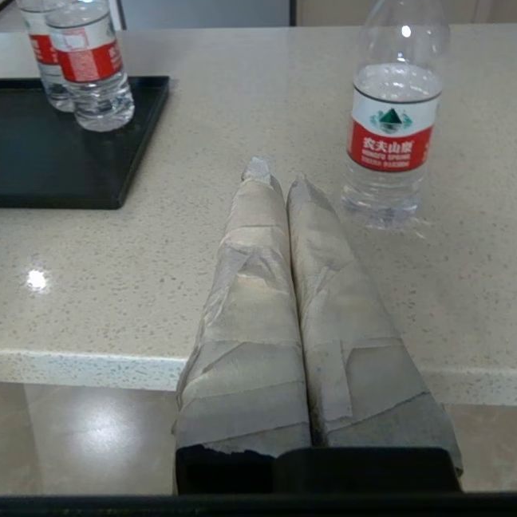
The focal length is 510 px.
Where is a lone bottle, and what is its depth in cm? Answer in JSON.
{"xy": [392, 94], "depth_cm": 34.0}
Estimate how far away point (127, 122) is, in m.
0.559
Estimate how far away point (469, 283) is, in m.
0.377
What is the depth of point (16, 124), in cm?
57.6
